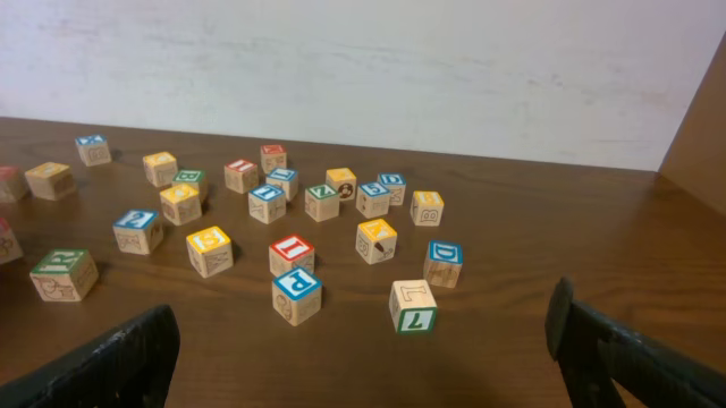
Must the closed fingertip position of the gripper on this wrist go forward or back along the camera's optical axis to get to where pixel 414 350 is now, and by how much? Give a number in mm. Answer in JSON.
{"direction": "forward", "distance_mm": 193}

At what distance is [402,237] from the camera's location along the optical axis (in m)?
0.416

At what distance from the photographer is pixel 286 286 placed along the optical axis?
290 mm

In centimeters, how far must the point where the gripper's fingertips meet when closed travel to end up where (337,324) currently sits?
22.0

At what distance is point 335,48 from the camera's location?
1.794ft

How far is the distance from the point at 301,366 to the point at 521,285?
23.1 centimetres

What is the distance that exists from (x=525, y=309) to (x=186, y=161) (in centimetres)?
46.4

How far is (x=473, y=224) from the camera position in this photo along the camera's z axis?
0.452 m

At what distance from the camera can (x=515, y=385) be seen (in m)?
0.271

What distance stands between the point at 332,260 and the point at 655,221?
460 millimetres

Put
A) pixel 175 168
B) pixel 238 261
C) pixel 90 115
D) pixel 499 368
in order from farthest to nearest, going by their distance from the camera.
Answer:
pixel 90 115 > pixel 175 168 > pixel 238 261 > pixel 499 368

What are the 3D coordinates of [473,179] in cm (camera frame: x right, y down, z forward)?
(17.4, -3.5, 56.2)

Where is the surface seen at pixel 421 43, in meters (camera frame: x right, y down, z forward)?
(0.092, -0.237, 0.546)

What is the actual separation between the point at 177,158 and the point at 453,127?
0.430 meters

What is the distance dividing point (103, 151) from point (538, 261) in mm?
557

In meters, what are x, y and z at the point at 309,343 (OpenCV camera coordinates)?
(-0.039, 0.110, 0.285)

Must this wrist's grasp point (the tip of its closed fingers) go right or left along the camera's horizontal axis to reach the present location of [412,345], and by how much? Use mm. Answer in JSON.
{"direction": "right", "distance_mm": 42}

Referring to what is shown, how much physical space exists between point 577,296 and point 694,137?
18.02 inches

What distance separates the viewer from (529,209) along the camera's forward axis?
0.500 meters

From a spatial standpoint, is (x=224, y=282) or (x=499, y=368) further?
(x=224, y=282)

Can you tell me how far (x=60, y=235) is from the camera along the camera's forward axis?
1.184ft

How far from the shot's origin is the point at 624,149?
64.2 centimetres

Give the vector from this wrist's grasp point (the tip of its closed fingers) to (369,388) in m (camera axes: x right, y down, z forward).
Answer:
(0.007, 0.096, 0.164)

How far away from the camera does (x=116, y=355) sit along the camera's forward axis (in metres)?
0.071

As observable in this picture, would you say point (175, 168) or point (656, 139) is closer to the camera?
point (175, 168)

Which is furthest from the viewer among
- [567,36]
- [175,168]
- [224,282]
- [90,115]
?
[90,115]

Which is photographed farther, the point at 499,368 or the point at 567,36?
the point at 567,36
